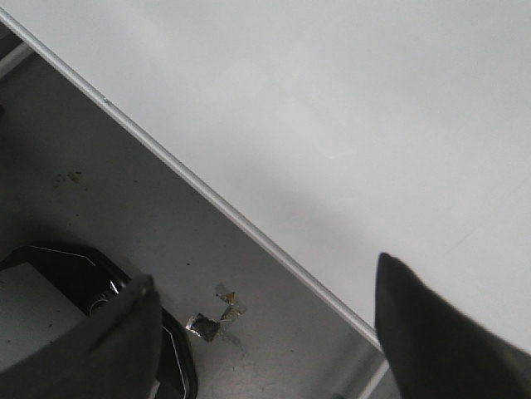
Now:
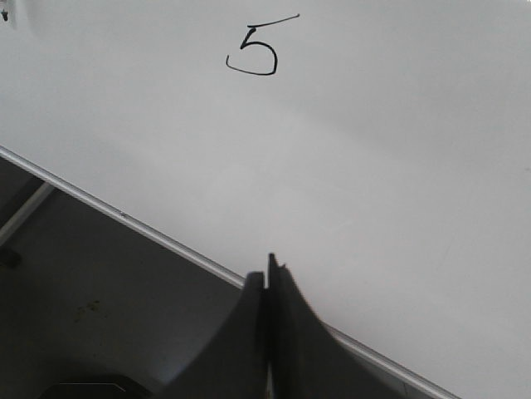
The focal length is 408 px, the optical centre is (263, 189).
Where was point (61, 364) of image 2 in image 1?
[36, 226]
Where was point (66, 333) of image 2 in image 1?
[44, 197]
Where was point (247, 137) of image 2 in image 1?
[267, 44]
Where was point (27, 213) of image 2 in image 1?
[14, 63]
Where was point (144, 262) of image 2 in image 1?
[133, 143]
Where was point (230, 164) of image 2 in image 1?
[239, 73]
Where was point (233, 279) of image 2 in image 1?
[217, 202]
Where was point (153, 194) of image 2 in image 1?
[142, 85]
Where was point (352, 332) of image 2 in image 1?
[332, 284]
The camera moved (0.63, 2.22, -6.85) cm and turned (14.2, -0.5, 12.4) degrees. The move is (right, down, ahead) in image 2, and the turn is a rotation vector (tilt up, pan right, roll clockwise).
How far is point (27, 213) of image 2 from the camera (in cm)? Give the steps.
Same point in image 1: (14, 63)
Lens distortion: small
Corrected for the turn = (14, 63) rotated by (-14.2, 0.5, -12.4) degrees = (16, 221)
Parallax in x = 16 − 27 = -11 px
Pixels from centre = 16 − 263 = -247 px
Depth = (focal length × move right − pixels from centre × move ahead) ÷ parallax = (408 × 0.63 − (-247) × (-6.85)) ÷ (-11) = (257.04 − 1691.95) ÷ (-11) = -1434.91 ÷ (-11) = 130.4 cm
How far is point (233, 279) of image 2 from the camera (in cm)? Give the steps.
Same point in image 1: (217, 202)
Lens distortion: small
Corrected for the turn = (217, 202) rotated by (-14.2, 0.5, -12.4) degrees = (234, 315)
Parallax in y = 315 − 279 = 36 px
Pixels from centre = 315 − 189 = 126 px
Depth = (focal length × move down − pixels from centre × move ahead) ÷ parallax = (408 × 2.22 − 126 × (-6.85)) ÷ 36 = (905.76 − (-863.1)) ÷ 36 = 1768.86 ÷ 36 = 49.1 cm
